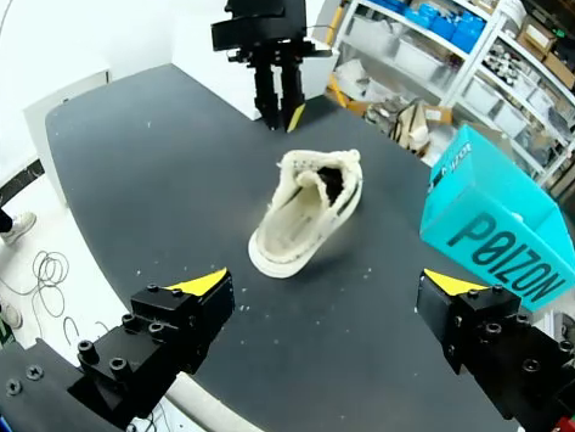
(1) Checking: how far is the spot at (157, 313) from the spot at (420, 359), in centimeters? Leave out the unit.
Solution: 36.0
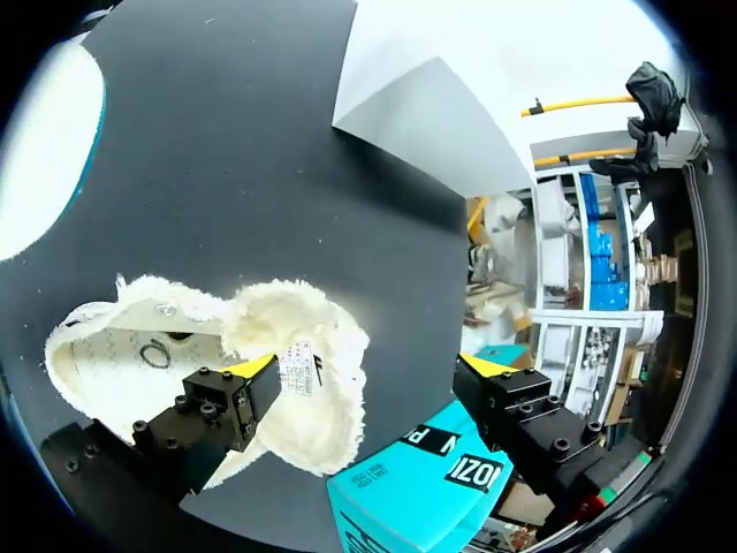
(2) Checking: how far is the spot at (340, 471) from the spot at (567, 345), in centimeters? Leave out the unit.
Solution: 191.3
